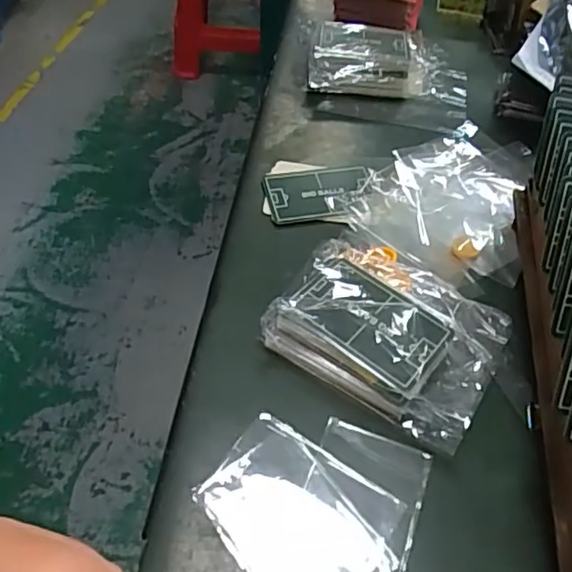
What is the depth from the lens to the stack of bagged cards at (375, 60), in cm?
55.2
